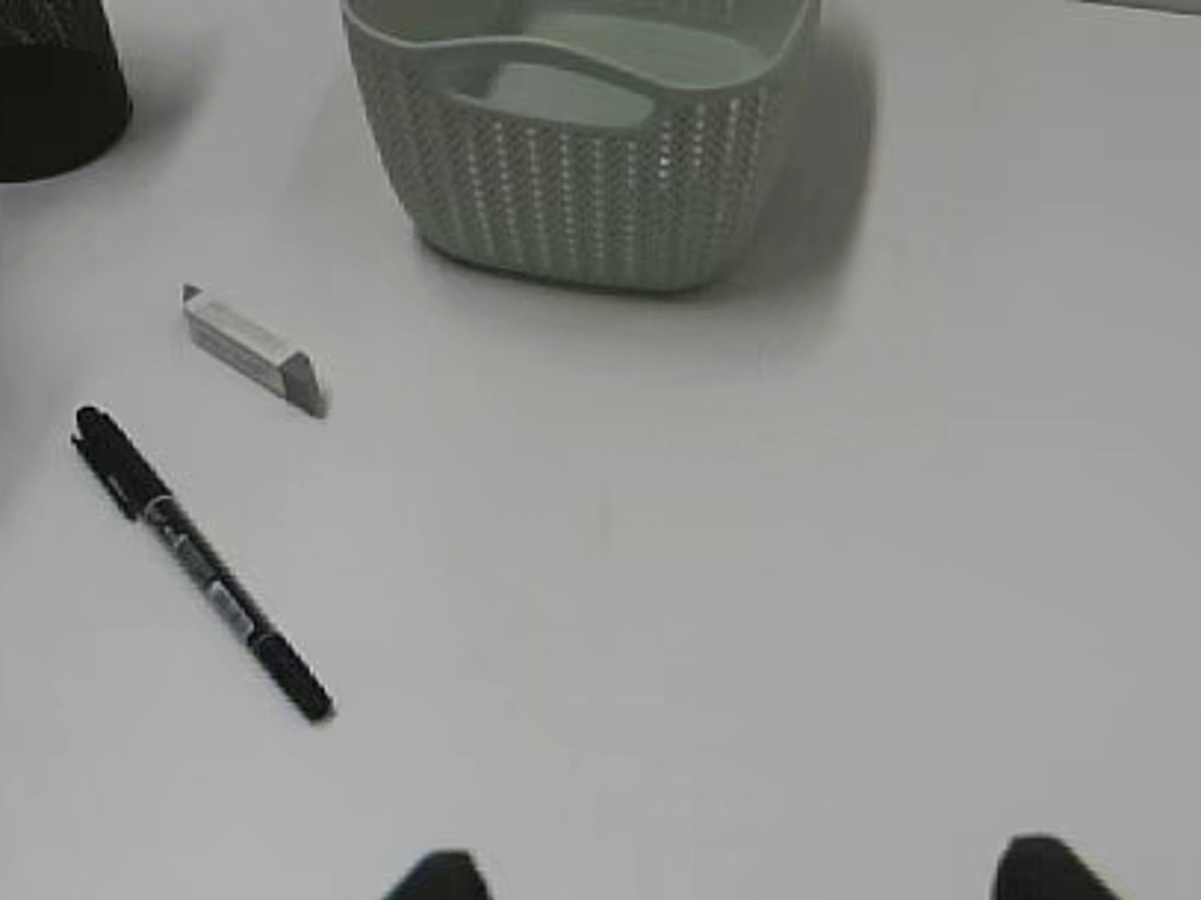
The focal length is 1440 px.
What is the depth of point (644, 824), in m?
0.382
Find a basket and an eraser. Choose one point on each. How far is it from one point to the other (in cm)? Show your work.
Basket: at (585, 134), depth ≈ 44.8 cm
Eraser: at (252, 346), depth ≈ 46.0 cm
Gap in the image plane ≈ 12.4 cm
Depth gap = 46.0 - 44.8 = 1.2 cm
Total distance = √(gap in the image plane² + depth gap²) = √(12.4² + 1.2²) = 12.5 cm
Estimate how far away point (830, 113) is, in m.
0.581
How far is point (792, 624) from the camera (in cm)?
42.7
